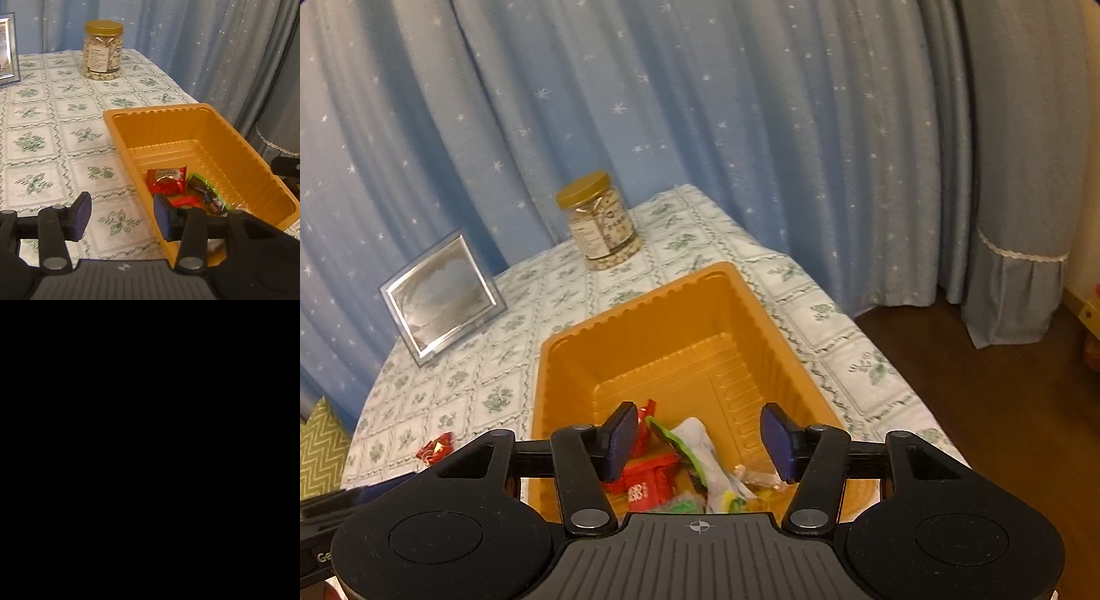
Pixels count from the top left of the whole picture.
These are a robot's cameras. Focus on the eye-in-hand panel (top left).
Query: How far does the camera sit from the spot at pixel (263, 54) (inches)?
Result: 43.5 inches.
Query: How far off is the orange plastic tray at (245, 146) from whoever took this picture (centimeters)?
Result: 35.6 centimeters.
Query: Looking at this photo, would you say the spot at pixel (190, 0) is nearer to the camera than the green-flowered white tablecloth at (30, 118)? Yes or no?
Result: No.
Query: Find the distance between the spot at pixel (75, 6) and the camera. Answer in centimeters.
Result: 65.8 centimeters.
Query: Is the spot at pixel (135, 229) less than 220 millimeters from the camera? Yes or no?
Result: No.
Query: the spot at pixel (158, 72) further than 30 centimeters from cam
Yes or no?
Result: Yes.
